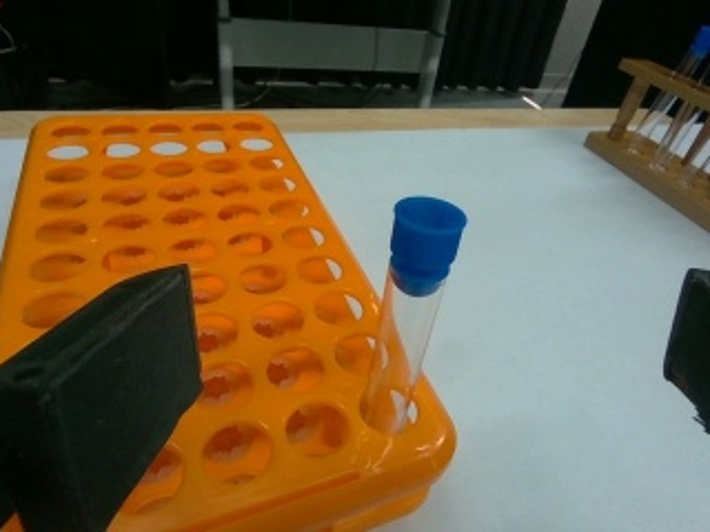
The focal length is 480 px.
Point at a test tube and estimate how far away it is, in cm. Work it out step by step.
Pixel: (429, 220)
Opposite edges: (379, 310), (434, 320)
Apparent span = sqrt((434 - 379)**2 + (320 - 310)**2) = 56 px
Physical span ~ 1.4 cm
Depth = focal length * physical span / apparent span = 480 * 1.4 / 56 = 12.0 cm
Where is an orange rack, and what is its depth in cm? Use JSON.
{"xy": [151, 191], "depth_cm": 21.7}
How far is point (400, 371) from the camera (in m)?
0.132
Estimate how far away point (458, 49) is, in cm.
233.3
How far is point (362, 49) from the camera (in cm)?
171.7
